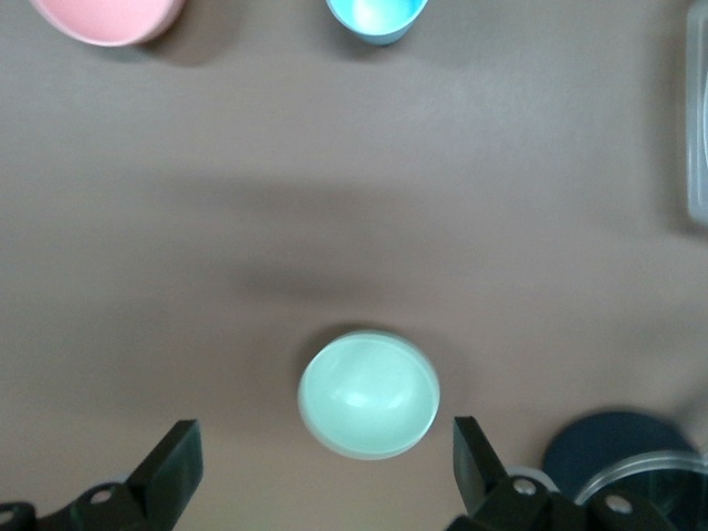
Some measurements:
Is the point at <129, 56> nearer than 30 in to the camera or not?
yep
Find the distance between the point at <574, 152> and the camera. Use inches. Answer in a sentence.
It's about 15.3 in away.
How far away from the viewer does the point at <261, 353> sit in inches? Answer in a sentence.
It's 18.9 in away.
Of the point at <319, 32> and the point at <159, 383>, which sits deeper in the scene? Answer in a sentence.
The point at <159, 383> is further.
